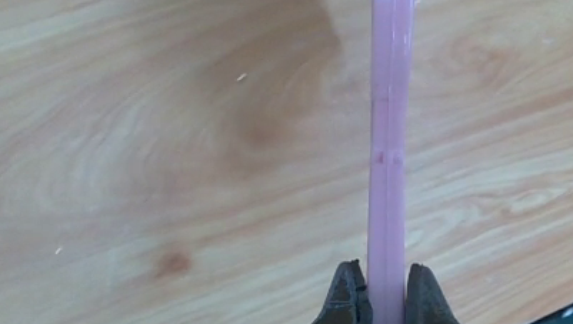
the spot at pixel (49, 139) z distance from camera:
310mm.
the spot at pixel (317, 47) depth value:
322mm.
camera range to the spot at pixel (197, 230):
323mm.
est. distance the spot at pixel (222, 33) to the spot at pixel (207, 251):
109mm.
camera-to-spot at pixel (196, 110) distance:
317mm.
